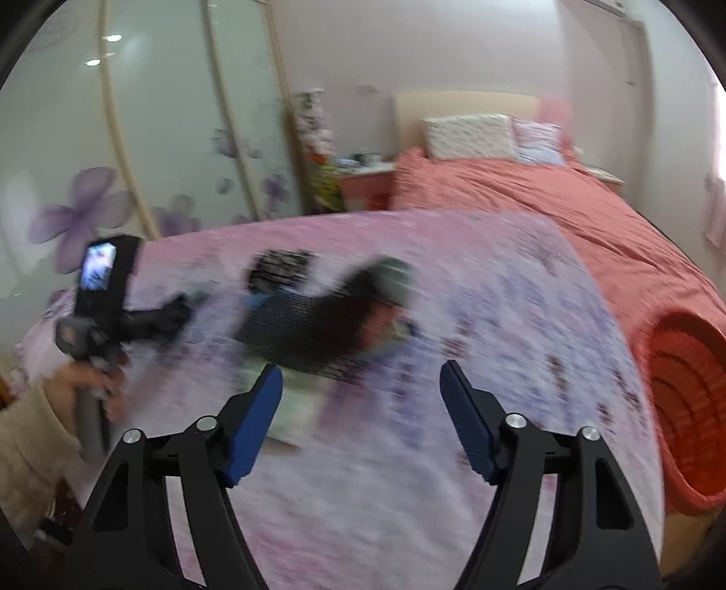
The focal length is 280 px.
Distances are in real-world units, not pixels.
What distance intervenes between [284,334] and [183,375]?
0.411 feet

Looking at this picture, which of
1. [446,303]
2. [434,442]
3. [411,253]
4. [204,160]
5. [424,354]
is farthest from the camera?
[204,160]

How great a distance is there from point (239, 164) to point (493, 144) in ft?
5.653

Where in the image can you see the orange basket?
(685, 409)

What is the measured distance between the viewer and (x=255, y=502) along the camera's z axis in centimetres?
14.8

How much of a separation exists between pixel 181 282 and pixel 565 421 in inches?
21.20

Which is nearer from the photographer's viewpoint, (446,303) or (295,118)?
(446,303)

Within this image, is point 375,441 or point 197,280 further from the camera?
point 197,280

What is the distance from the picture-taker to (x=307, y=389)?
0.200m

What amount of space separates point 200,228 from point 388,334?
133.0 cm

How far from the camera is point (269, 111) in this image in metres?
1.673

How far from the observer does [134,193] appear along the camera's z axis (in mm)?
737

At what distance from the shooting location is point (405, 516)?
0.439ft

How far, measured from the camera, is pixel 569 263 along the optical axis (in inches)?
11.57

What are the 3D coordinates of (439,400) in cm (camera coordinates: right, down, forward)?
(5.7, 7.8, 19.5)

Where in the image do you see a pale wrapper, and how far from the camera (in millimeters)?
(294,409), 192 millimeters

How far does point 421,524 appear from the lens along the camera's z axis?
12.8 centimetres

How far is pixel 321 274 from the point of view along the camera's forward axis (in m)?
0.347

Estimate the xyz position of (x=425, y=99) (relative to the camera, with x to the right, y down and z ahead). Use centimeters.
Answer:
(47.3, -148.4, 170.0)
